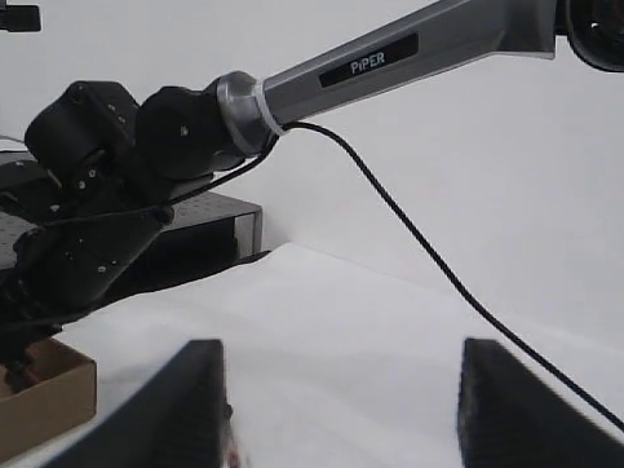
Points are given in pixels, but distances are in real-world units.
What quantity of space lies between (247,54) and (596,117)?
510mm

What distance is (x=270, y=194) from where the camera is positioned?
0.991 meters

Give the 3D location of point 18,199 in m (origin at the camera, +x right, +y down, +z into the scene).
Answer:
(-0.194, -0.023, 0.433)

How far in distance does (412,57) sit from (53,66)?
104.7cm

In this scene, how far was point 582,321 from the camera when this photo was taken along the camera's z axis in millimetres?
741

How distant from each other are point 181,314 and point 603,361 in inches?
18.42

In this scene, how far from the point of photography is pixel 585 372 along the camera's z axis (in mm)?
665

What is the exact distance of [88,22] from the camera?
1.142m

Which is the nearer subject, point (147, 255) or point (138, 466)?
point (138, 466)

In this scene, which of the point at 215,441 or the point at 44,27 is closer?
the point at 215,441

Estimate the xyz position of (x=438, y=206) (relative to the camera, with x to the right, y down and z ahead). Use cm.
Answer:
(16.4, -3.6, 81.6)

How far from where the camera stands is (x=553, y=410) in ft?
0.292

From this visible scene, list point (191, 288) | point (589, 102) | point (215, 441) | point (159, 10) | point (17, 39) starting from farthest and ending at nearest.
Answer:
point (17, 39)
point (159, 10)
point (191, 288)
point (589, 102)
point (215, 441)

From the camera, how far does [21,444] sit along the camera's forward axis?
1.568ft

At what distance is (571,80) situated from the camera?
686mm

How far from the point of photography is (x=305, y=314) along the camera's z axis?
0.751 metres

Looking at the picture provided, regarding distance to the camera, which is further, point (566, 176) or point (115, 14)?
point (115, 14)

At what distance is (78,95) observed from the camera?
16.71 inches

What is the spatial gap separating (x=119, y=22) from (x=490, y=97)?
67.7 centimetres

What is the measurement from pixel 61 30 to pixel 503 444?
126.2 centimetres

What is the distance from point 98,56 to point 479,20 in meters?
0.960

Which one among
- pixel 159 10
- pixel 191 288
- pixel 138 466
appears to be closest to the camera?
pixel 138 466

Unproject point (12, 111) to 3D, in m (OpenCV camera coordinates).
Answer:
(-0.618, -0.253, 1.346)
